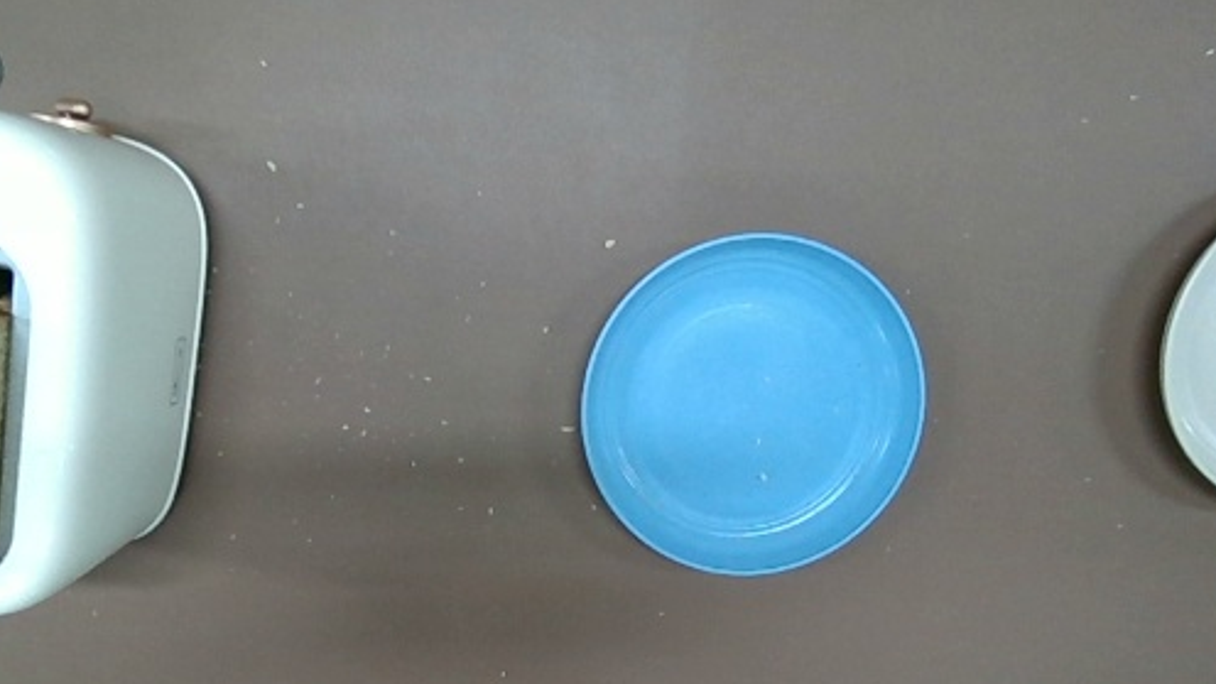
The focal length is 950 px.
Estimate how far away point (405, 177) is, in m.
0.54
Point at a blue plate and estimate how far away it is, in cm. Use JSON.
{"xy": [753, 400], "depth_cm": 56.3}
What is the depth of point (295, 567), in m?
0.59
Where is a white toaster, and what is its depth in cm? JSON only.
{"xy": [67, 346], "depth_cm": 39.9}
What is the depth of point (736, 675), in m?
0.61
